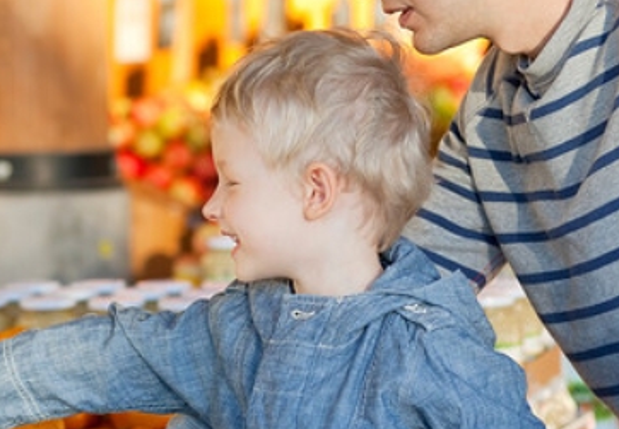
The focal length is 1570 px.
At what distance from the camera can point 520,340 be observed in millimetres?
3568

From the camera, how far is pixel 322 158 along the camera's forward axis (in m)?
1.78

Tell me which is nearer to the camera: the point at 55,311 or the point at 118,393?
the point at 118,393

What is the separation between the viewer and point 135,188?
8147 millimetres

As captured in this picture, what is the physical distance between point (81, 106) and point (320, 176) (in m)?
4.29

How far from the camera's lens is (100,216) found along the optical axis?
19.4 ft

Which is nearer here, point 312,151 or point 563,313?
point 312,151

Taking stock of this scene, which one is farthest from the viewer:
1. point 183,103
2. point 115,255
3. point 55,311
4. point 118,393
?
point 183,103

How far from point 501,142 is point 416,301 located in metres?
0.53

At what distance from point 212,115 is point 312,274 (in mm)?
220

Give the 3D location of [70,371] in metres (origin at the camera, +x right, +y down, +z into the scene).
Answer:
(-0.32, 0.21, 2.07)

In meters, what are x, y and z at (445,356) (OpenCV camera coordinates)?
(0.15, 0.16, 1.74)

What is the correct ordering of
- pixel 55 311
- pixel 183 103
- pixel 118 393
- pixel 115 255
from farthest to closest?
pixel 183 103
pixel 115 255
pixel 55 311
pixel 118 393

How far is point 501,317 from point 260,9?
7.07 metres

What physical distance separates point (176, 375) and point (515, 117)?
1.90 feet

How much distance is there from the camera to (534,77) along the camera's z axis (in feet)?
6.81

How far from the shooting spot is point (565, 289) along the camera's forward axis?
2132mm

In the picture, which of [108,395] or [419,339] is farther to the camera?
[108,395]

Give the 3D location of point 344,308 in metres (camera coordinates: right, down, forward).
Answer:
(0.04, 0.11, 1.80)

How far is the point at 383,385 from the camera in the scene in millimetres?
1740

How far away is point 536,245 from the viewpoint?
2199mm

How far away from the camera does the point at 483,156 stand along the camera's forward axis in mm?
2274

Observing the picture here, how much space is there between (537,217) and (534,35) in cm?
26
